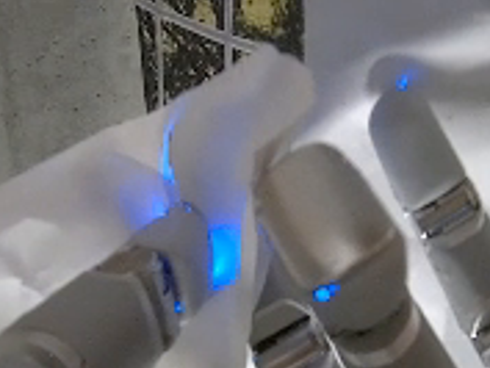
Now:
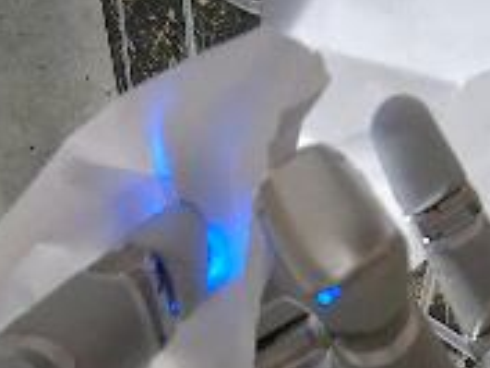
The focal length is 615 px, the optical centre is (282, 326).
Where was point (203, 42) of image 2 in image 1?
hidden
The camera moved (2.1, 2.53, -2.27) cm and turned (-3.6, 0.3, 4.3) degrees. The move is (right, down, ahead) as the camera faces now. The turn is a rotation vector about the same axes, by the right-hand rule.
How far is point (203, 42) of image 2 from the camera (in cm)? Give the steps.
Match in image 1: hidden, so can't triangulate
Estimated depth ~ 71.3 cm
